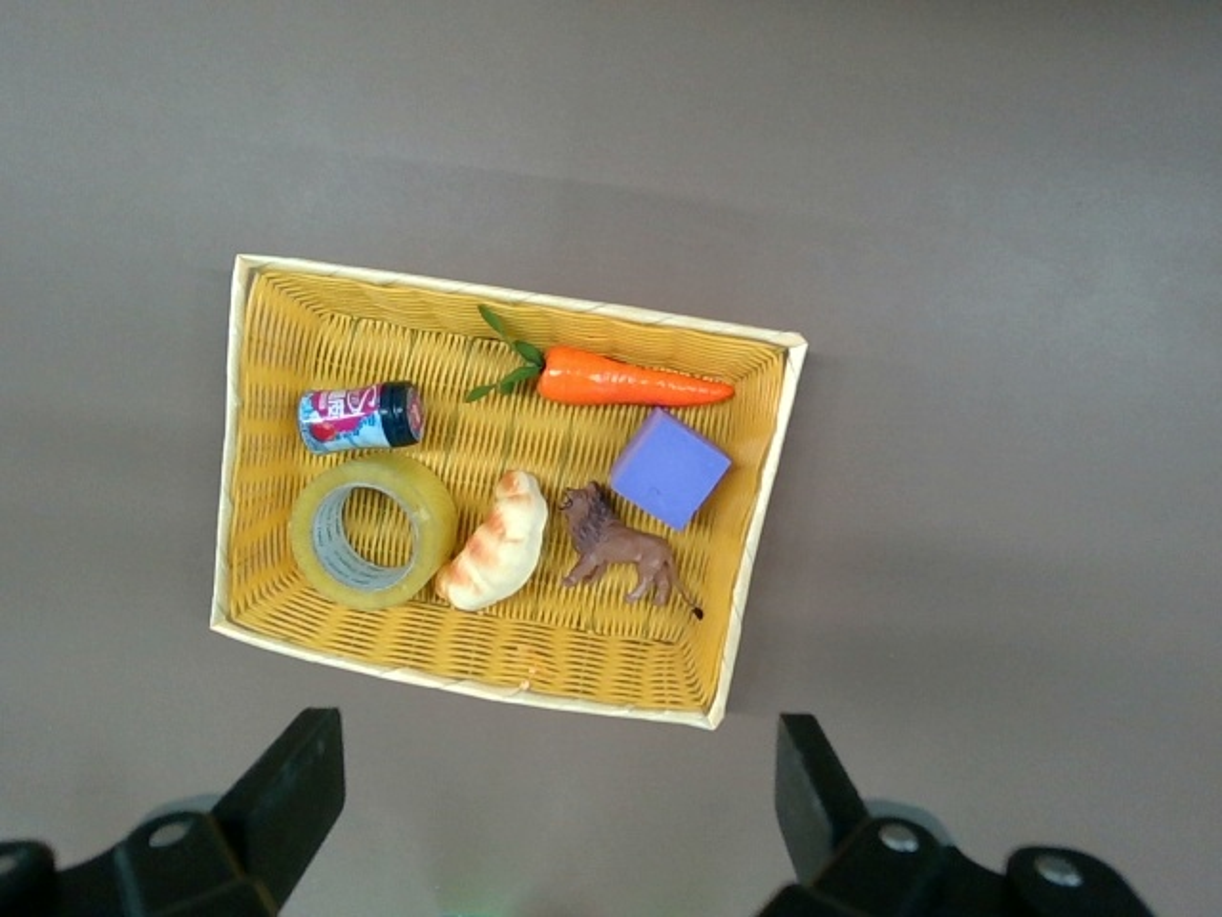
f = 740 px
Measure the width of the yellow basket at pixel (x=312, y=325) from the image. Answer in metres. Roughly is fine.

0.38 metres wide.

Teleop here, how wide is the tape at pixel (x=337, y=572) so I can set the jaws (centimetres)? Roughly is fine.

Probably around 12 centimetres.

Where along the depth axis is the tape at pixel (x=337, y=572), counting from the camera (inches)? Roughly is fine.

It's roughly 22 inches from the lens.

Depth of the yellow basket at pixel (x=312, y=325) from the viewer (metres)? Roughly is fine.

Depth: 0.56 metres.

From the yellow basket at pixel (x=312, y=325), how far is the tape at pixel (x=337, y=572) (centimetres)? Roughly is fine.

Looks like 19 centimetres.

